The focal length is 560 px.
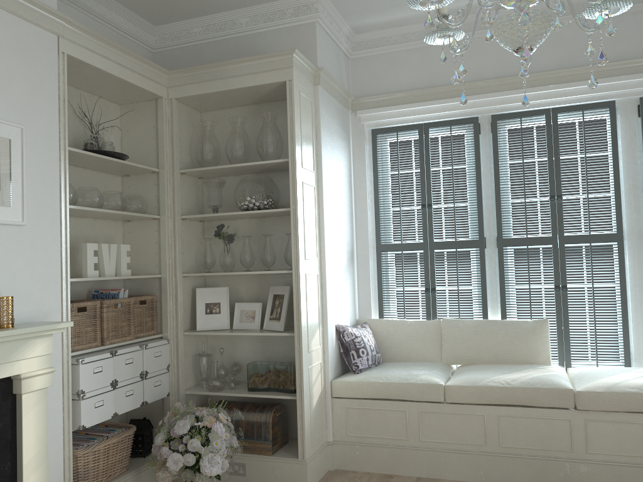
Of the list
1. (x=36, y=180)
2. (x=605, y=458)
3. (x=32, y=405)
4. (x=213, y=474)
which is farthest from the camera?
(x=605, y=458)

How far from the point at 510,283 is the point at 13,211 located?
3339 mm

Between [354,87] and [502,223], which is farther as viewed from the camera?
[354,87]

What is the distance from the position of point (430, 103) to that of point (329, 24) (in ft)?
3.34

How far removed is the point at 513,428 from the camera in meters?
3.50

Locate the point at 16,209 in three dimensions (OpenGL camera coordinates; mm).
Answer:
(-1476, 150, -2690)

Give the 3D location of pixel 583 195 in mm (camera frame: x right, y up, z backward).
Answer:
(1918, 334, -4083)

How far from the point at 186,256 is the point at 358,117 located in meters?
1.86

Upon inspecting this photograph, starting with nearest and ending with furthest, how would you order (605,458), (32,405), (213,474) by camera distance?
(32,405)
(213,474)
(605,458)

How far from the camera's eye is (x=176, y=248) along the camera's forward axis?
387 centimetres

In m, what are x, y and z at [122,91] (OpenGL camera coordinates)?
(-1.33, 1.00, -3.73)

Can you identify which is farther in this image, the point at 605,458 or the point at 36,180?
the point at 605,458

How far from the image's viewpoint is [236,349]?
4117 millimetres

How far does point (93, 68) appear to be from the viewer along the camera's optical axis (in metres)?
3.29

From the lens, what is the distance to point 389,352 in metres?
4.38

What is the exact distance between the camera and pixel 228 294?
402 cm

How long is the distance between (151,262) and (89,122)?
3.34 ft

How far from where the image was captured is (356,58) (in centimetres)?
473

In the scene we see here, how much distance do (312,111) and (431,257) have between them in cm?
150

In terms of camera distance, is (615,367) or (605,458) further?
(615,367)

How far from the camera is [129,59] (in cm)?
355

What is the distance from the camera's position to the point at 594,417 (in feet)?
11.0

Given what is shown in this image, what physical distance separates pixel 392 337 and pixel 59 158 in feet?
8.87
